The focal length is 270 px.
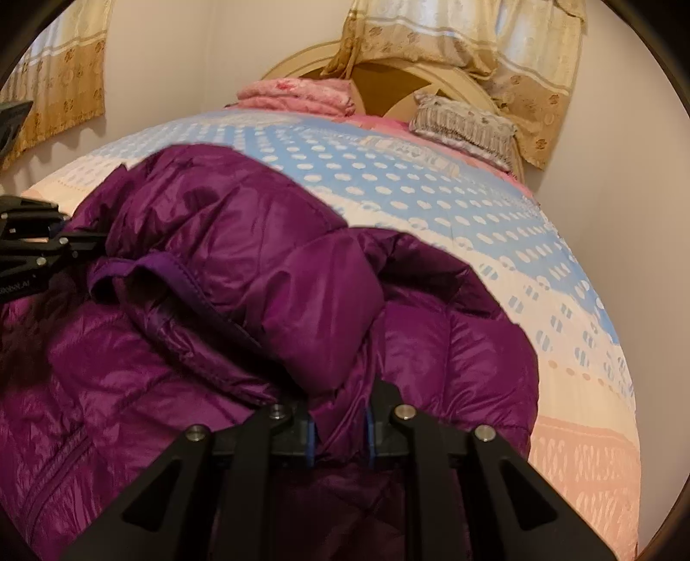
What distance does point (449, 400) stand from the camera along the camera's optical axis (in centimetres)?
12.6

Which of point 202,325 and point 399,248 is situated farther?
point 399,248

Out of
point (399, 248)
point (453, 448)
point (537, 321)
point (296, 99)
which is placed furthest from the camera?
point (296, 99)

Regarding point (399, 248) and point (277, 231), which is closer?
point (277, 231)

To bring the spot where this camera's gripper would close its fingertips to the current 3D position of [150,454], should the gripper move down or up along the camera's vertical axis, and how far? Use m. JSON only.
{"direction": "down", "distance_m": 0.034}

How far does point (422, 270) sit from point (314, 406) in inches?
5.61

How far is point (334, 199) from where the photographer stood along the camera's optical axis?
0.337 meters

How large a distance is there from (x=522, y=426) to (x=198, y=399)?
0.175 meters

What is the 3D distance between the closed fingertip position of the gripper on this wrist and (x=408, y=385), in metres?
0.040

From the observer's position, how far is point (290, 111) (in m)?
0.955

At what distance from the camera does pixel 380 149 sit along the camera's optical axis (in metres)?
0.612

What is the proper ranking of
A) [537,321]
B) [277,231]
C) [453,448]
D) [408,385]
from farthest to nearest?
[537,321]
[408,385]
[277,231]
[453,448]

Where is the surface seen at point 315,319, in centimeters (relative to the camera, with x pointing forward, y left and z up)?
(8.8, 0.7, -0.9)

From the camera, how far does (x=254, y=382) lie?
0.321 ft

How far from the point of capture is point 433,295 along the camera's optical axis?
199 mm

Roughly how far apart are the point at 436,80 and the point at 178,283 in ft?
5.307

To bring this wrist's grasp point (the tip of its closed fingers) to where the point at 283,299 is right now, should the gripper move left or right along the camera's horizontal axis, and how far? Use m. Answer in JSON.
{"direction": "left", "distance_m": 0.019}

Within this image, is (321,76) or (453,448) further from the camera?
(321,76)

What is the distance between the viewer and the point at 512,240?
37.3 cm

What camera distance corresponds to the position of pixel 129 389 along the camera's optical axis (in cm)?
9.2

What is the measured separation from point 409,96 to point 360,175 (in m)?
1.210

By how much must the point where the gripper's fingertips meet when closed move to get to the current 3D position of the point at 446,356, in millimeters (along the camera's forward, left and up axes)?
(20, -67, -3)

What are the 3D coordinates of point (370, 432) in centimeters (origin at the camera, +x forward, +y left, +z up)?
(7.1, -1.0, -4.2)

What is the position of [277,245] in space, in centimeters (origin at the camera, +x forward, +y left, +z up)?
(9.3, 2.2, 1.7)

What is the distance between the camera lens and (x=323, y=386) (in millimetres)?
85

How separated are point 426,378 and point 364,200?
0.279 metres

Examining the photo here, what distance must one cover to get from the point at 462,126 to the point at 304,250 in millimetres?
1361
